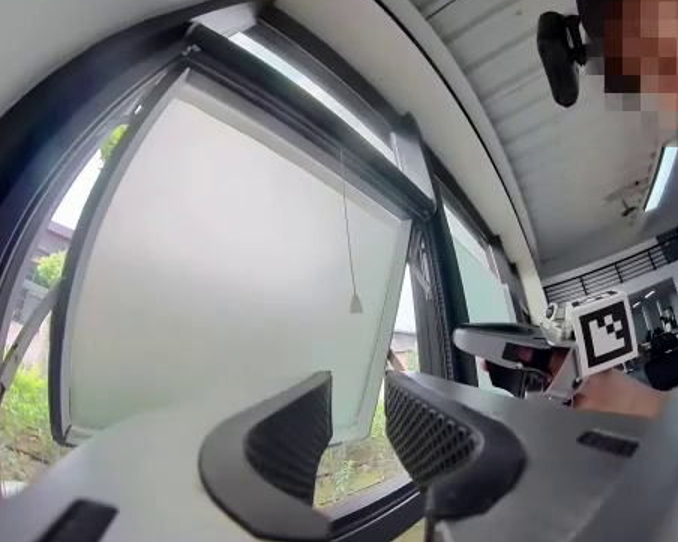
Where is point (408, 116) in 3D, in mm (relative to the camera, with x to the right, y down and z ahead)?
(374, -858, 1063)

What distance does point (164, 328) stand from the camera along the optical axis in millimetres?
376

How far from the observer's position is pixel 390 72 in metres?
0.880

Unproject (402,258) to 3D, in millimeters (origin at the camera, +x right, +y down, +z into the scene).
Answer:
(218, -41, 755)

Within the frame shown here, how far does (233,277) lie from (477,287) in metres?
1.283

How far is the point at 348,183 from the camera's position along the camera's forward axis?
0.638m

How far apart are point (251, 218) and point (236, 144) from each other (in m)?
0.176

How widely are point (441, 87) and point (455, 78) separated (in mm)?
145

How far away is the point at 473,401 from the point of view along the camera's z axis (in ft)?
0.221

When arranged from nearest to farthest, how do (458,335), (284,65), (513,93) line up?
(458,335), (284,65), (513,93)

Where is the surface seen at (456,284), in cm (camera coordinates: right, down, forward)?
(35.8, 4.3, 63.7)

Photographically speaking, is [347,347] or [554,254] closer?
[347,347]

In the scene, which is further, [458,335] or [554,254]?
[554,254]

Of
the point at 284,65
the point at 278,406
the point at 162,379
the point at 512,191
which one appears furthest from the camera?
the point at 512,191

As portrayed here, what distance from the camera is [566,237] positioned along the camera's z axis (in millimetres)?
2389

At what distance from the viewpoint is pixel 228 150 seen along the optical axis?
1.463 feet

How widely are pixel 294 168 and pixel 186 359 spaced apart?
500 mm

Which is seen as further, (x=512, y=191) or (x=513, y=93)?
(x=512, y=191)

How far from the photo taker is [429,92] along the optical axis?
941 millimetres

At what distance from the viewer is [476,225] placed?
1856 millimetres

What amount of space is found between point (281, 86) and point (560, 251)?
4392 mm

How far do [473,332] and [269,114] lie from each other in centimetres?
56.6

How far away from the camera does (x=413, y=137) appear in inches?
38.76
